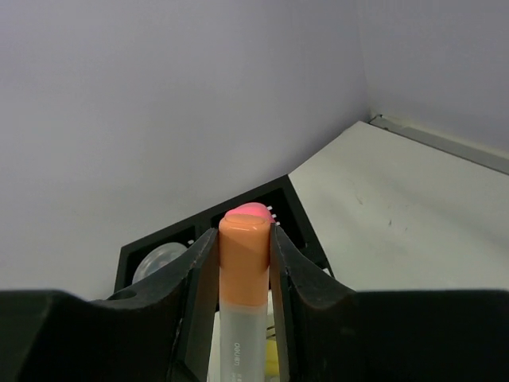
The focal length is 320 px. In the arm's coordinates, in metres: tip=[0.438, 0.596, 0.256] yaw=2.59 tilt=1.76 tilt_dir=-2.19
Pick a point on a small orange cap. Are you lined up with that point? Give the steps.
Small orange cap: pixel (244, 234)
Spot straight below the gripper: (244, 234)
Offset right in the image ~ 0.005 m
Offset up in the image ~ -0.012 m
Image right, in the arm's axes = (cos(yaw), sin(yaw)) = (cos(2.59), sin(2.59)) = (-0.852, 0.524)
Image up, in the arm's axes = (-sin(yaw), cos(yaw)) = (-0.524, -0.852)
Move = offset right * image right + offset up * image up = 0.005 * (-0.852, 0.524) + (-0.012) * (-0.524, -0.852) = (0.002, 0.013) m
New position = tip + move = (0.438, 0.596) + (0.002, 0.013) = (0.440, 0.609) m
Length of the move = sqrt(0.002**2 + 0.013**2) = 0.013 m
Lined up (within 0.02 m)? 0.013 < 0.02, so yes
